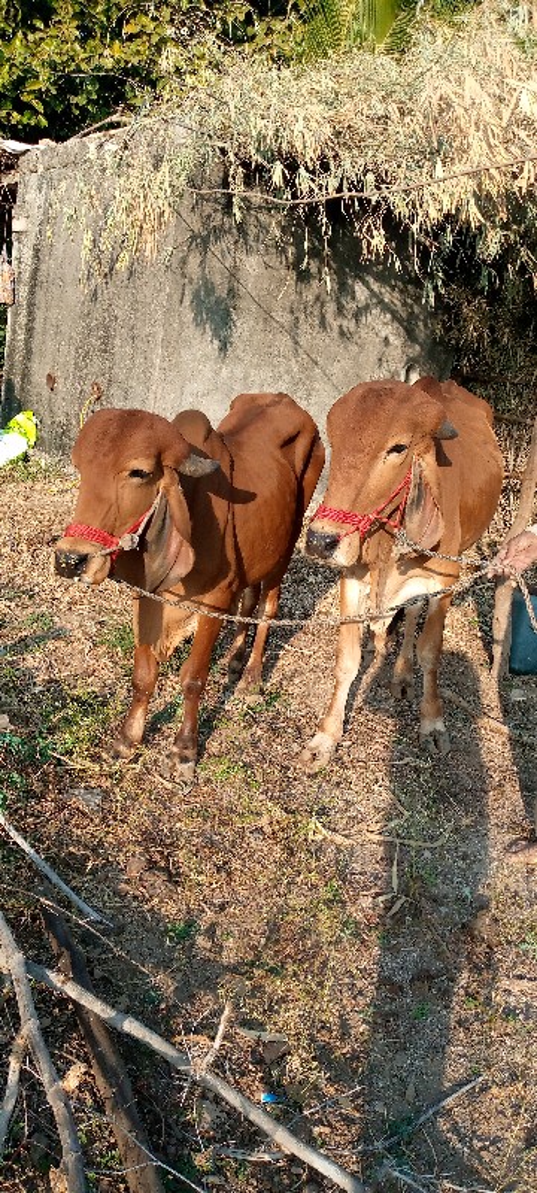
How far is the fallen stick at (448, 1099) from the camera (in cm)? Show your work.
Opposite edges: (412, 1125), (484, 1075)
True size ≈ 26.6 cm
Size in the image = √((484 − 412)² + (1125 − 1075)²) = 88 px
Focal length ≈ 990 px
Depth = focal length × true size ÷ size in the image = 990 × 26.6 ÷ 88 = 299.2 cm
